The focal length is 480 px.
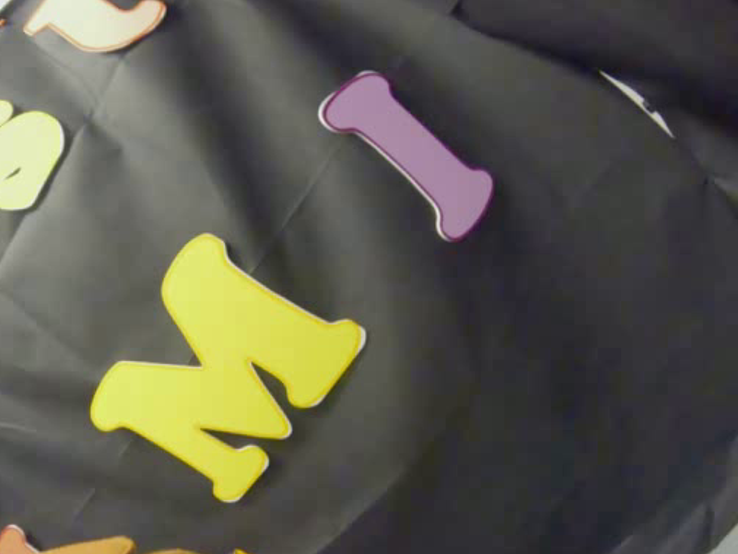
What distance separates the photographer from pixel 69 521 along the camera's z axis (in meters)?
0.53

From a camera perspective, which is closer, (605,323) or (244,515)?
(244,515)

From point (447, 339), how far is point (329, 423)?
0.22 meters

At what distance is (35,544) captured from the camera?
0.52 m

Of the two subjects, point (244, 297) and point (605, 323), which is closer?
point (244, 297)

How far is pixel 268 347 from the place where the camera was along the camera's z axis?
61.5 cm

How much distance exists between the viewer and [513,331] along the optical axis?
27.79 inches

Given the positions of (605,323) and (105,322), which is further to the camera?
(605,323)

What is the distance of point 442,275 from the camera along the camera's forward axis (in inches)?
26.51

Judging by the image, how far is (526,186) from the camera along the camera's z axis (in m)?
0.71

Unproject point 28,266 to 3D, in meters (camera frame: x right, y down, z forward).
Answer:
(-0.517, -0.042, 0.592)

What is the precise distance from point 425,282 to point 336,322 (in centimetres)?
14.3

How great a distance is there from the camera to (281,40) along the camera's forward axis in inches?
26.22

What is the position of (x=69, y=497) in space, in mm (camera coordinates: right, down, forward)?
(-449, 384, 537)

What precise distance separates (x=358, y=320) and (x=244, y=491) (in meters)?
0.33

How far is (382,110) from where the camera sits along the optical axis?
2.214 ft

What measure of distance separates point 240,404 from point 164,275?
232mm

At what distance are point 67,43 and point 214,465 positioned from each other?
883 millimetres

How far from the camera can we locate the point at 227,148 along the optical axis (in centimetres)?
64.3

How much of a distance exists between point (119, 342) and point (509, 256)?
0.59 m

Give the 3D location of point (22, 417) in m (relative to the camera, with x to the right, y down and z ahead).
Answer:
(-0.511, 0.227, 0.529)
